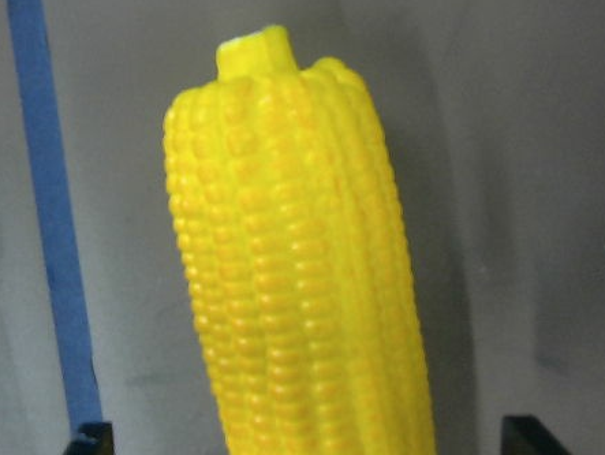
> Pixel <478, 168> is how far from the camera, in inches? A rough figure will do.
~7 in.
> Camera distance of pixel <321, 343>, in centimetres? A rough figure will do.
~13 cm.
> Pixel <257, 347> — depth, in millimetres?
~133 mm.
